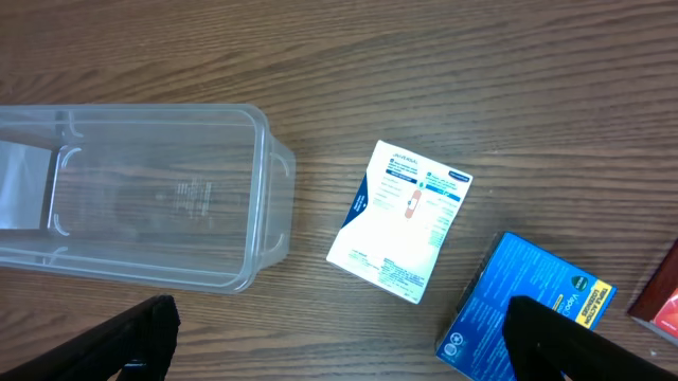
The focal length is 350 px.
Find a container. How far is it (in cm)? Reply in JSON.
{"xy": [171, 186], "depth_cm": 36.3}
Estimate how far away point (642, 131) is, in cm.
27.2
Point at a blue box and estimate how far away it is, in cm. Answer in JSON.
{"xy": [525, 271], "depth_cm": 25.3}
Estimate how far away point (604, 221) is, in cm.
27.0
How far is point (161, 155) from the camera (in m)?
0.37
